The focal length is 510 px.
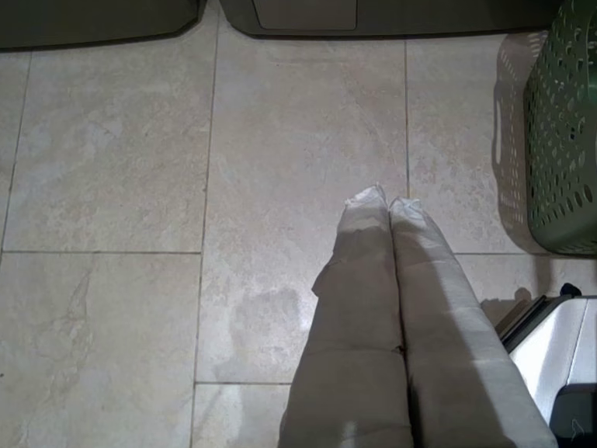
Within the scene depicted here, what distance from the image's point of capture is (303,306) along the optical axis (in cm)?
83.1

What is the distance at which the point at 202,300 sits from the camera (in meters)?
0.858

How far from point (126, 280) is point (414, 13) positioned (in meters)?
0.666

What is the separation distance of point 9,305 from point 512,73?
0.972 meters

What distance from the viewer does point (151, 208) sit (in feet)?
2.951

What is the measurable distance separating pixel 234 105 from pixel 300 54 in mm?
155

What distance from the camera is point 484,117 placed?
2.829 feet

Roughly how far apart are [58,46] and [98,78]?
0.098 metres

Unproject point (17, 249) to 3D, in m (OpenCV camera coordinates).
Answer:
(-0.491, 0.046, 0.917)

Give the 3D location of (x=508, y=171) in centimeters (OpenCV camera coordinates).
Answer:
(36.1, -9.1, 83.6)

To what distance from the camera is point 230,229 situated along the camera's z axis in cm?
87.5

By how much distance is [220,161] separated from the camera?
0.901m

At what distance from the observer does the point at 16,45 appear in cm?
94.9

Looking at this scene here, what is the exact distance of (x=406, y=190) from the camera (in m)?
0.847

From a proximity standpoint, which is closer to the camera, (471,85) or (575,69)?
(575,69)

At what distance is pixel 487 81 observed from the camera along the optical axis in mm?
877

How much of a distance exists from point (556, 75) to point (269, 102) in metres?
0.476

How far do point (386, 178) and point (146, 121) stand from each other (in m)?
0.441

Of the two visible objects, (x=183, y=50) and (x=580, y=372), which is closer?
(x=580, y=372)

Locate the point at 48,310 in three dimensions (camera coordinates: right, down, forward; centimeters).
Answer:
(-42.6, 14.9, 88.8)

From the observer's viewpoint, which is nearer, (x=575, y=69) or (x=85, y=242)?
(x=575, y=69)
